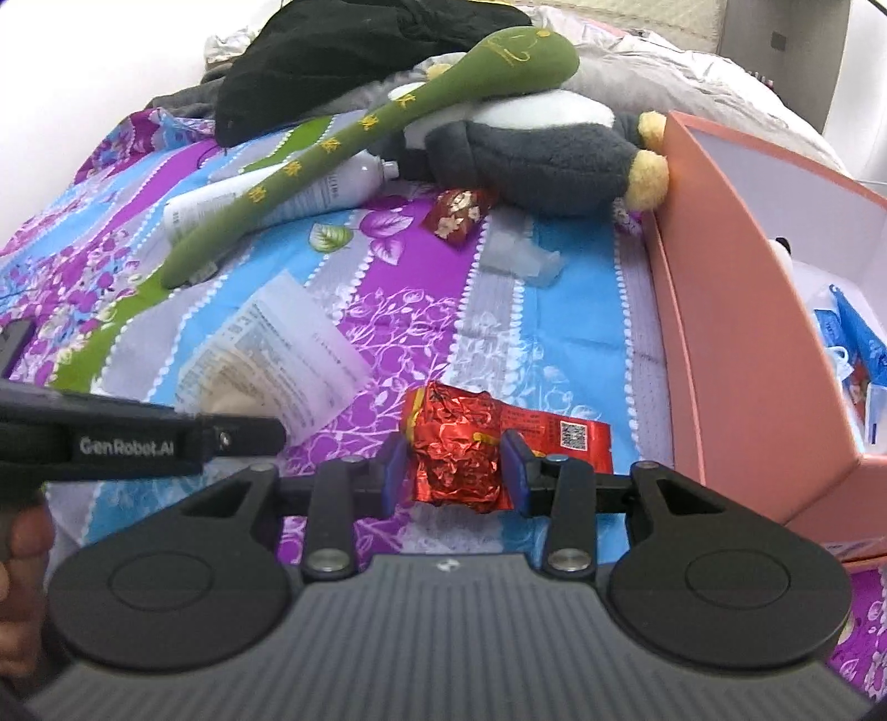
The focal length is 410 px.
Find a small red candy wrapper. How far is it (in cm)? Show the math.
Location: (457, 211)
Edges: (438, 195), (477, 224)
Span in the image = √((477 - 438)² + (224 - 195)²) = 49 px
Actual span ≈ 4.1 cm
Depth = focal length × actual span / span in the image = 410 × 4.1 / 49 = 34.3 cm
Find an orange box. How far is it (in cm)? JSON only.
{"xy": [759, 414], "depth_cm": 12.2}
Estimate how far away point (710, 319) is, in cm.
18.4
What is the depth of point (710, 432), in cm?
16.0
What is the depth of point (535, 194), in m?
0.31
